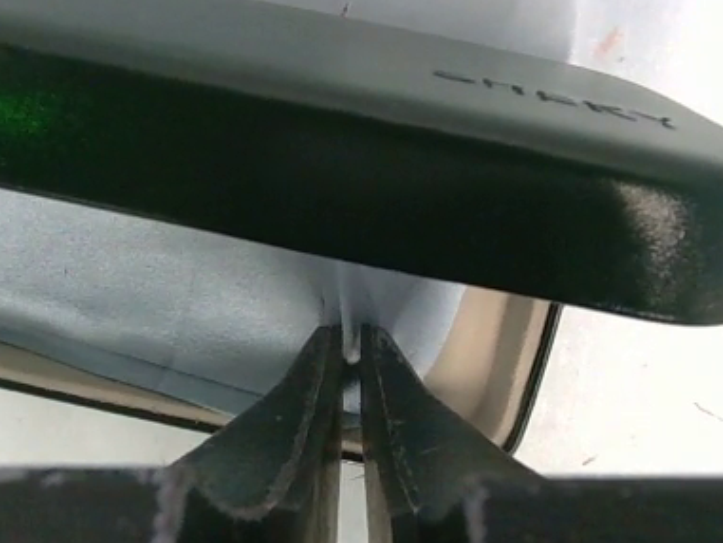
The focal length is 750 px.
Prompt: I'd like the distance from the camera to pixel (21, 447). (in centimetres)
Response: 16.9 centimetres

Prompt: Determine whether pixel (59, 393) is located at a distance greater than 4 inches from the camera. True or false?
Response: true

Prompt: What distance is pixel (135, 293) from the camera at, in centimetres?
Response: 15.4 centimetres

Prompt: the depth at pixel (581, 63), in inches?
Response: 5.3 inches

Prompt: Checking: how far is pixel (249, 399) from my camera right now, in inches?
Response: 6.2 inches

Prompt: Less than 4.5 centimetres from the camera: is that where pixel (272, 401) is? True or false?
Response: false

